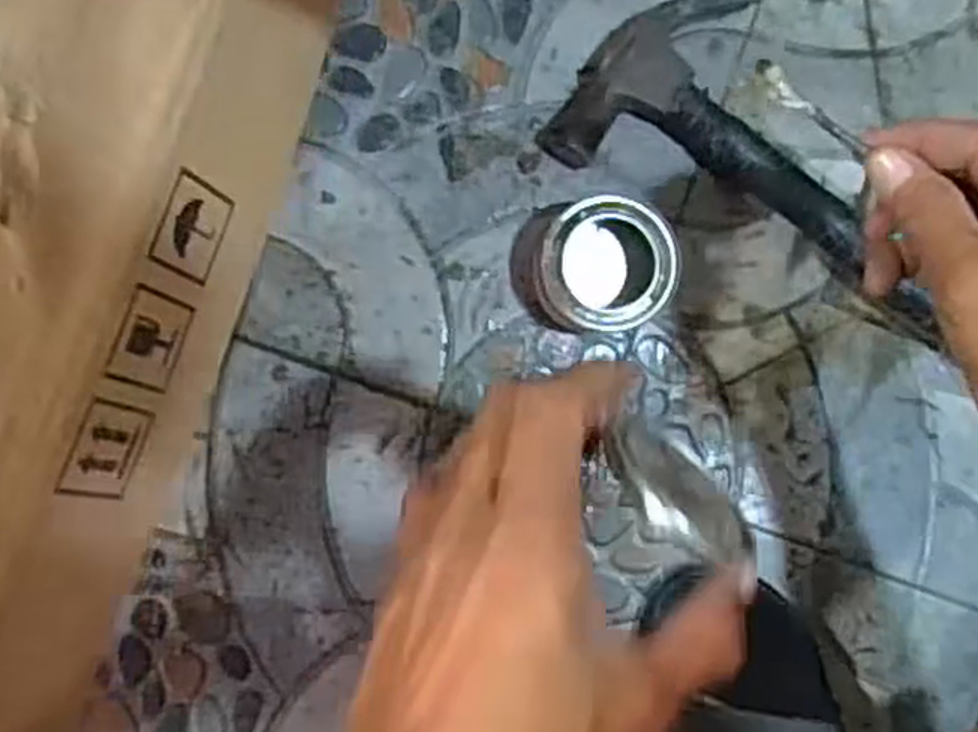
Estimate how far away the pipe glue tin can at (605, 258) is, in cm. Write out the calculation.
Edges: (509, 267), (681, 267)
Actual size ~ 9.1 cm
Apparent size = 681 - 509 = 172 px
Focal length ~ 1010 px
Distance = focal length * actual size / apparent size = 1010 * 9.1 / 172 = 53.4 cm
